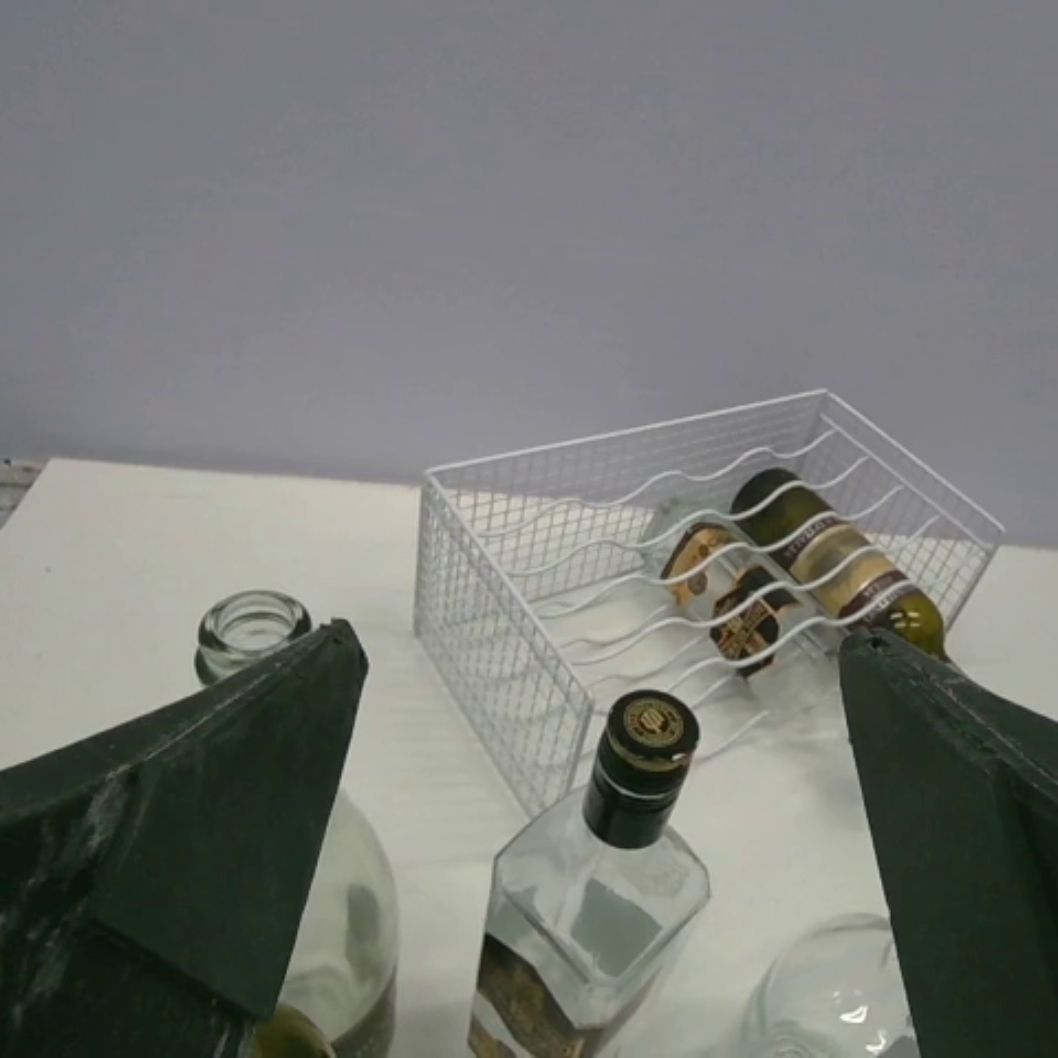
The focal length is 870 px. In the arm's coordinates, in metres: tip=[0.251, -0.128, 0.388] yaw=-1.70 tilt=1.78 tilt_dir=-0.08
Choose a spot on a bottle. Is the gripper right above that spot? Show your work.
Bottle: at (598, 898)
Where the gripper would land: below the image
Offset right in the image ≈ 0.029 m
Offset up in the image ≈ 0.050 m
Image right, in the arm's axes = (cos(yaw), sin(yaw)) = (cos(-1.70), sin(-1.70)) = (-0.129, -0.992)
Image up, in the arm's axes = (-sin(yaw), cos(yaw)) = (0.992, -0.129)
Move = offset right × image right + offset up × image up = 0.029 × (-0.129, -0.992) + 0.050 × (0.992, -0.129) = (0.046, -0.035) m
Goal = tip + move = (0.251, -0.128) + (0.046, -0.035) = (0.297, -0.163) m
Distance to move = √(0.046² + (-0.035)²) = 0.058 m
Lined up (within 0.02 m)? 0.058 ≥ 0.02, so no
